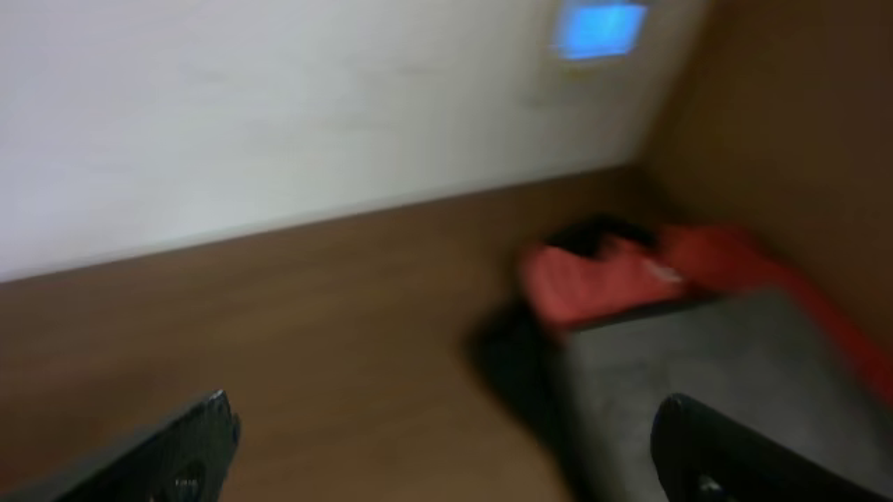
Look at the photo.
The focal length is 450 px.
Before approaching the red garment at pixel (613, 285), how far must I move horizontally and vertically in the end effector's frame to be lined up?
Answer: 18.0cm right; 16.4cm down
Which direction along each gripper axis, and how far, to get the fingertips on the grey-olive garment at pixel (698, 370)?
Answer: 23.4cm right; 20.2cm down; 26.0cm forward
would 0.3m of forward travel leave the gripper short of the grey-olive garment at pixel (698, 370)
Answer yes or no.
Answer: no
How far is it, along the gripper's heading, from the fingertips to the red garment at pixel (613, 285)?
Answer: 35.3cm
